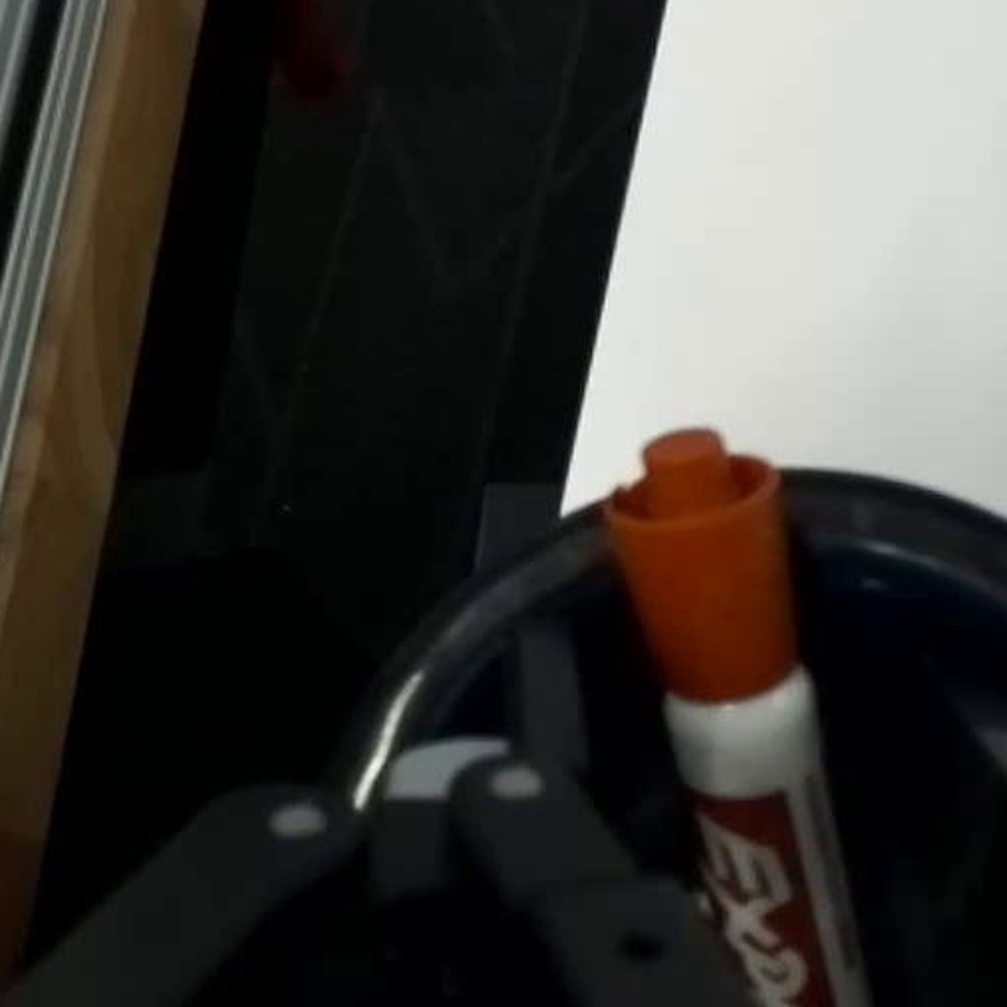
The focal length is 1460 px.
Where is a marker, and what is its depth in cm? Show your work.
Position in the image: (702, 513)
Edges: (672, 747), (817, 722)
Size in the image = sqrt((817 - 672)**2 + (747 - 722)**2) = 147 px
Actual size ~ 1.6 cm
Depth = focal length * actual size / size in the image = 1460 * 1.6 / 147 = 15.9 cm
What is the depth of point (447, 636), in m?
0.17
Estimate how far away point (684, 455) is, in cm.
15.2
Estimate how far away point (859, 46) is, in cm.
30.0
